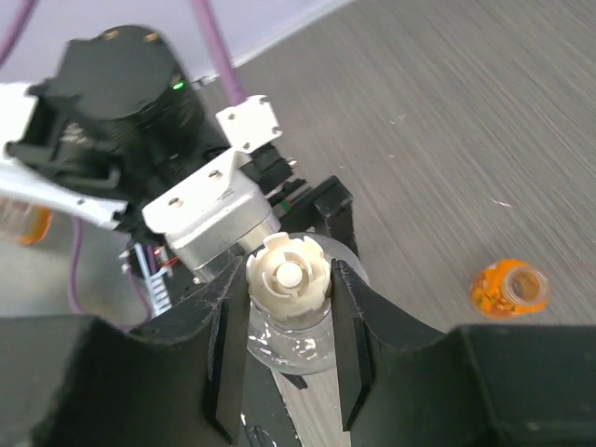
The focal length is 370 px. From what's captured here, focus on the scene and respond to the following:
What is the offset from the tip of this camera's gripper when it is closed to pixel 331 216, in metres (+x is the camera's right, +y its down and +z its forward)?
(0.020, -0.022, 0.054)

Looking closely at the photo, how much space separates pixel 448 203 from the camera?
0.493 m

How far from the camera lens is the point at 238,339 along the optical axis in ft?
0.354

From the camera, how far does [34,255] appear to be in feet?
2.029

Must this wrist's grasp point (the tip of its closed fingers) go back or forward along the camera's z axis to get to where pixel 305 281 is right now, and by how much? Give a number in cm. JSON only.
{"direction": "back", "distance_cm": 2.0}

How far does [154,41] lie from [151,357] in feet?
0.603

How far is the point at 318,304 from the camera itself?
12.9 centimetres

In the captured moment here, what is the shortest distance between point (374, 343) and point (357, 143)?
50.6cm

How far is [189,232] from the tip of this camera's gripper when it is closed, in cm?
4.3

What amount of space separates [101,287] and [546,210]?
2.136ft

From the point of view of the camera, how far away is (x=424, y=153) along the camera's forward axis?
52.0 centimetres

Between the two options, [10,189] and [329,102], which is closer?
[10,189]

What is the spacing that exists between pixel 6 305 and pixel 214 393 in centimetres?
70.9

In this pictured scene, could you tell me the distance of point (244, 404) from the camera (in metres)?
0.476

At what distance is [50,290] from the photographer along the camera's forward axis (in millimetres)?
592

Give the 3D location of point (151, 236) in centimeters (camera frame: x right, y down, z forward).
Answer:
(-18.1, 1.6, 44.5)

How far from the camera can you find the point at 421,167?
515 mm

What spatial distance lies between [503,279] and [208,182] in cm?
32.9

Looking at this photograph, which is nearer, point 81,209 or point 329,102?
point 81,209

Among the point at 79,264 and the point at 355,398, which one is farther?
the point at 79,264

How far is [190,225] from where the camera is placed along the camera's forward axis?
0.468 ft

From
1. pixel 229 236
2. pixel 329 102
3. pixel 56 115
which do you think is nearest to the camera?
pixel 229 236

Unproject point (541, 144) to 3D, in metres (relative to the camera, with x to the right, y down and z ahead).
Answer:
(0.327, -0.106, 0.488)

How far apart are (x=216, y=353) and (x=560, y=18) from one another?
2.271 feet

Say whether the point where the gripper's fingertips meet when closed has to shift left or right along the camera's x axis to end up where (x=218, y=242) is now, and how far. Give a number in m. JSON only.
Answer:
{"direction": "left", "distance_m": 0.030}

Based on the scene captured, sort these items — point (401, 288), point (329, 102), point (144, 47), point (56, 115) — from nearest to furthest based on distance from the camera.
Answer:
point (144, 47), point (56, 115), point (401, 288), point (329, 102)

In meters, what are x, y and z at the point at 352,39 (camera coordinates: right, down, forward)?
(0.089, -0.306, 0.604)
